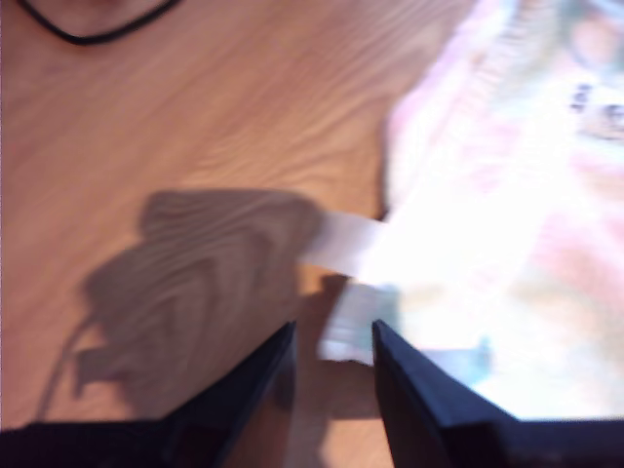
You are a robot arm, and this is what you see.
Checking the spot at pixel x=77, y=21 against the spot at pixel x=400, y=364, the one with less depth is the spot at pixel x=400, y=364.
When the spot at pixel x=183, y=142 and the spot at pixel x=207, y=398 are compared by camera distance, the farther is the spot at pixel x=183, y=142.
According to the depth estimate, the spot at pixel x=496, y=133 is 24 cm from the camera.
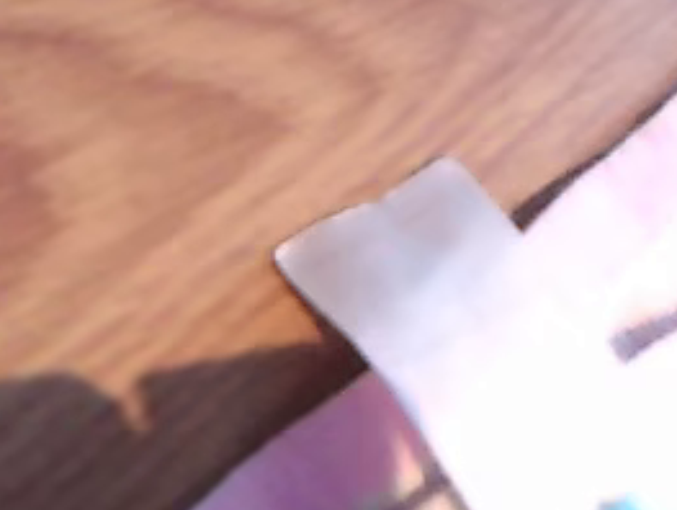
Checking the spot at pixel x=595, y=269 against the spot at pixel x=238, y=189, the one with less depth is the spot at pixel x=238, y=189.
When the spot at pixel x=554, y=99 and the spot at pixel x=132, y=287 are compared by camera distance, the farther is the spot at pixel x=554, y=99.
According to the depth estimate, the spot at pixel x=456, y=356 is 15 cm from the camera.
